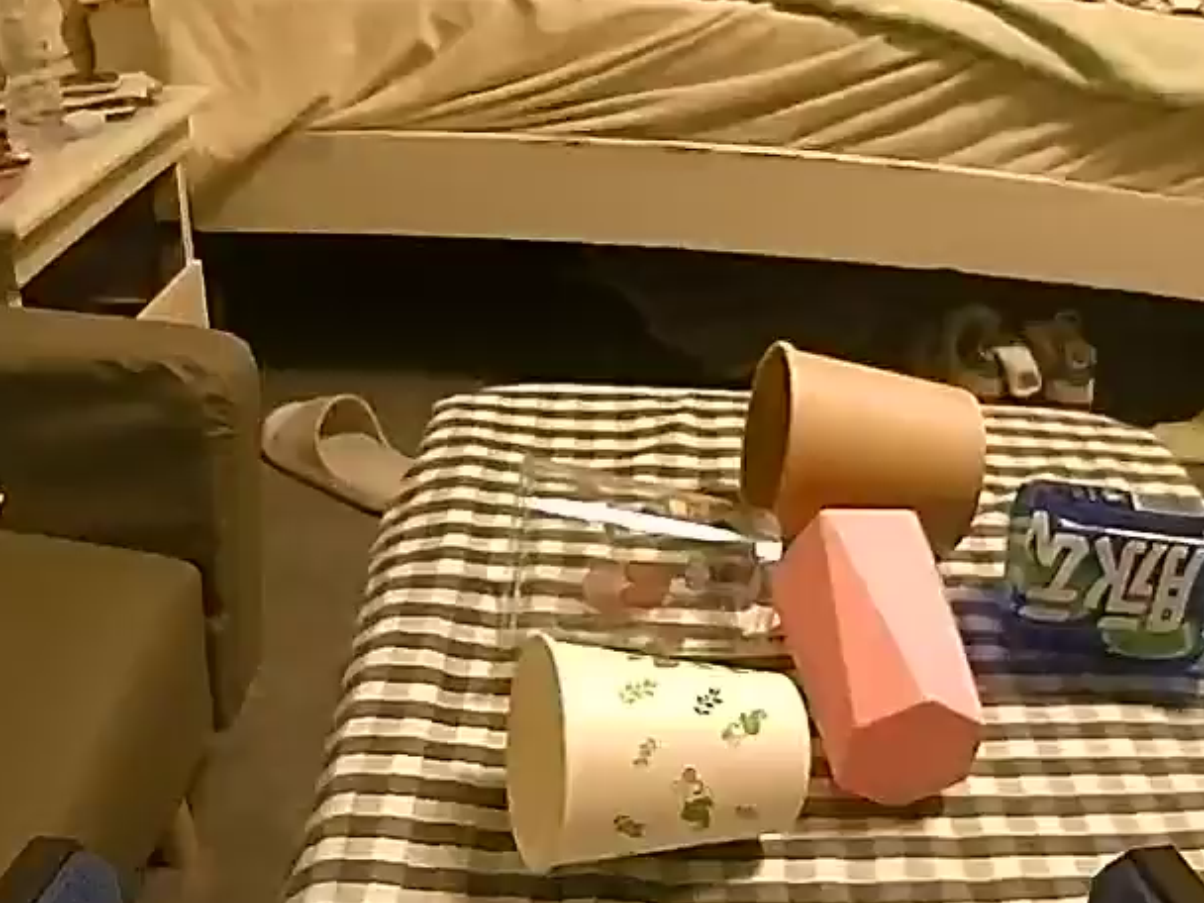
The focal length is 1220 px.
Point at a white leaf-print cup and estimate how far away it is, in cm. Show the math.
Location: (656, 751)
Edges: (659, 658), (659, 852)
Span in pixels = 852 - 658 = 194 px
Physical span ≈ 5.7 cm
Distance from the camera = focal length · physical span / span in pixels = 1220 · 5.7 / 194 = 35.8 cm
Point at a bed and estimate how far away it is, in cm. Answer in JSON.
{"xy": [785, 48], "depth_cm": 138.5}
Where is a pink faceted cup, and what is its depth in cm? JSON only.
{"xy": [874, 652], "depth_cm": 38.9}
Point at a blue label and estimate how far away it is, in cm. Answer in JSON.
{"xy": [1131, 581], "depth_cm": 42.9}
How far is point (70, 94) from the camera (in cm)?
123.1
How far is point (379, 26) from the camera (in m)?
1.414
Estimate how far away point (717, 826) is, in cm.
35.5
